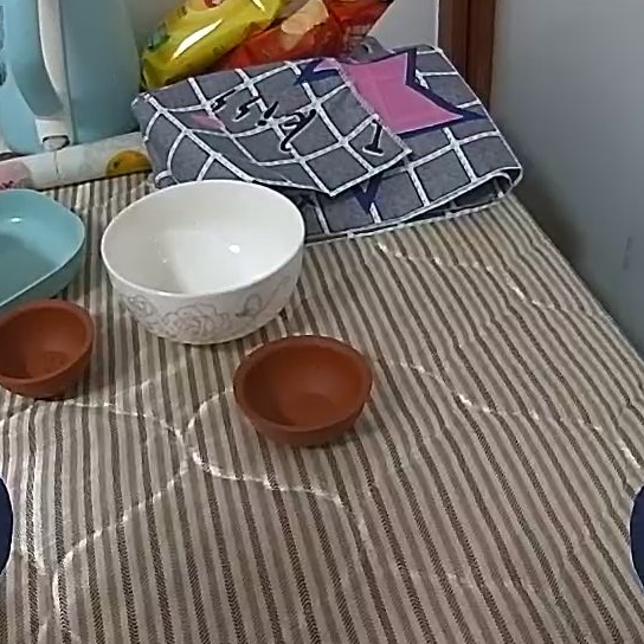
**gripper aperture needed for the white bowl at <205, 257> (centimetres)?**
11.8cm

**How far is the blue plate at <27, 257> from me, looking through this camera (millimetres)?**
509mm

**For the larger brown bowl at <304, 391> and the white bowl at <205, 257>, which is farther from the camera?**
the white bowl

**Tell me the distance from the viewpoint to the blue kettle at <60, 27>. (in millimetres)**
564mm

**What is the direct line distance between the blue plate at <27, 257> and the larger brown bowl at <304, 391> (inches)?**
9.8in

